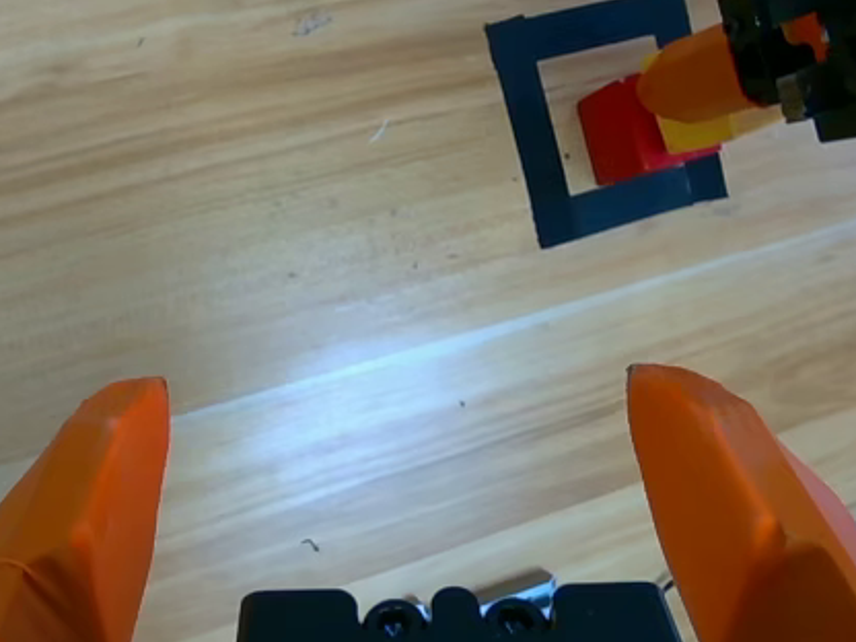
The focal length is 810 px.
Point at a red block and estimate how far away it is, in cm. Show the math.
Location: (624, 138)
Edge pixels: (632, 75), (659, 170)
Span in pixels = sqrt((659 - 632)^2 + (170 - 75)^2) = 99 px
Physical span ≈ 4.0 cm
Distance = focal length * physical span / span in pixels = 810 * 4.0 / 99 = 32.7 cm
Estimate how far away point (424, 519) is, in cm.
36.0
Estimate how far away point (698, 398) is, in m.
0.117
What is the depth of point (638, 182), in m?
0.378
